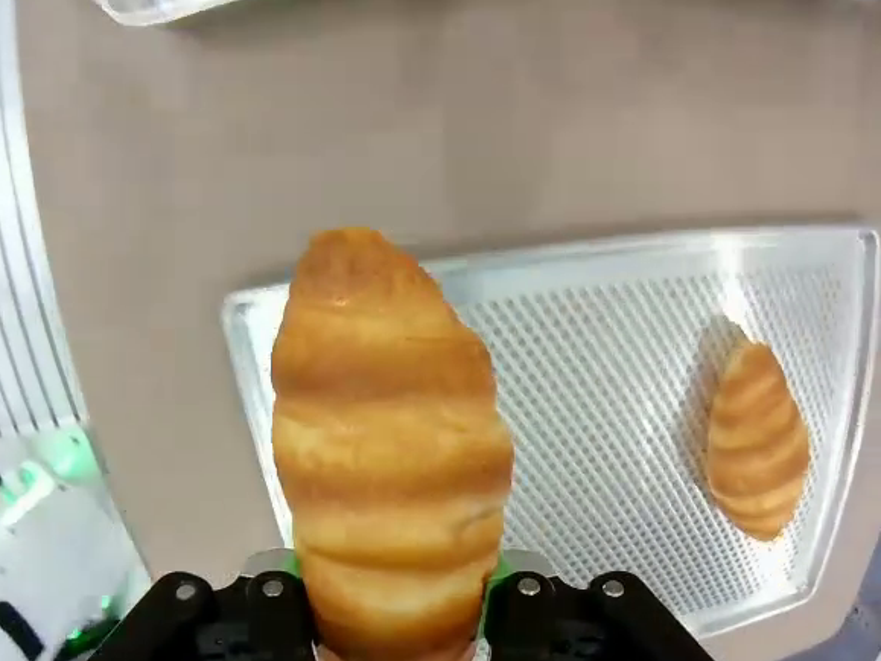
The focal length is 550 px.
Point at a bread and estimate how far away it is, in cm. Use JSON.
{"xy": [391, 447], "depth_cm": 9.8}
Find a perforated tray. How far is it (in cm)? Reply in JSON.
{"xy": [609, 335], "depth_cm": 28.5}
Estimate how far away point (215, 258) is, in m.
0.277
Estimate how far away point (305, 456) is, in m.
0.100
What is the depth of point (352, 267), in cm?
10.1
